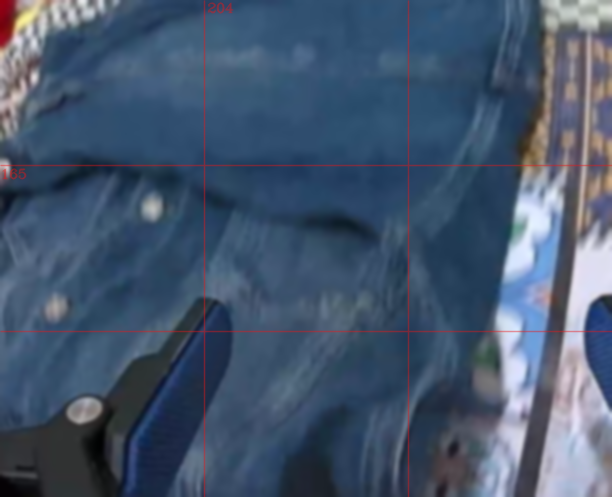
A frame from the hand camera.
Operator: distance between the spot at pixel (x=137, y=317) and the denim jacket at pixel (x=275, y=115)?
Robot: 14.7 centimeters
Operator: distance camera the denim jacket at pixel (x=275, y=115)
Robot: 31.2 centimeters
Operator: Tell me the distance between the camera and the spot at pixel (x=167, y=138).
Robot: 33.9 centimeters
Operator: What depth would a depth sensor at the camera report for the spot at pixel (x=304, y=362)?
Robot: 24.4 centimeters
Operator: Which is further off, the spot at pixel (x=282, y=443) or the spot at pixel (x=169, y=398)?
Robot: the spot at pixel (x=282, y=443)
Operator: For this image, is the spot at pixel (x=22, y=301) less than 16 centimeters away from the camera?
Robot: no
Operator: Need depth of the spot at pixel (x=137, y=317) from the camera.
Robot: 28.2 centimeters
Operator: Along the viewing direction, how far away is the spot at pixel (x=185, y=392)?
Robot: 9.5 centimeters
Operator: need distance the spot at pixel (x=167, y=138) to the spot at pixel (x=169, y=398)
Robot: 27.8 centimeters
